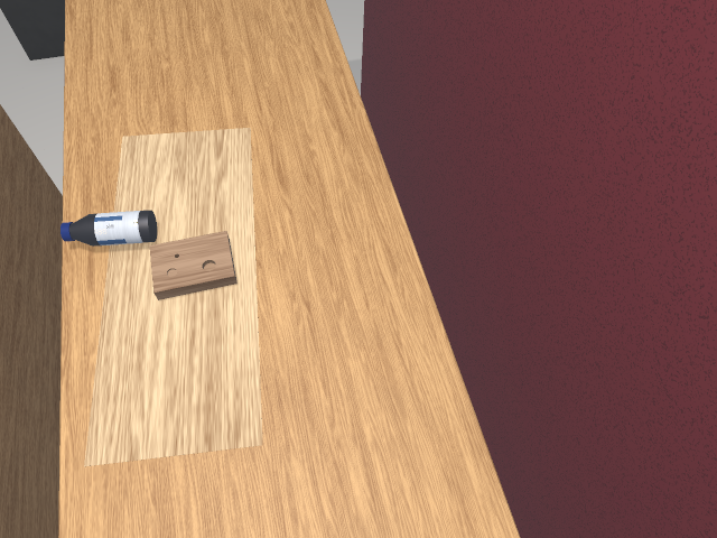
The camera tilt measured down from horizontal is 59 deg.
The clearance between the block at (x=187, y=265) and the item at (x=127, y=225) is 1.0 cm.
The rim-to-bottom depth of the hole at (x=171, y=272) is 0.3 cm.
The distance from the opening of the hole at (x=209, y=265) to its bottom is 0.9 cm.
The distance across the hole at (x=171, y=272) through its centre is 1.5 cm.
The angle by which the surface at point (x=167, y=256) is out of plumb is 90 deg.
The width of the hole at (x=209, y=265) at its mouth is 2.1 cm.
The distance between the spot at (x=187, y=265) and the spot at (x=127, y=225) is 11.3 cm.
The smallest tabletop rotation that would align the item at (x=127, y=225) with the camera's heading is 81 deg.
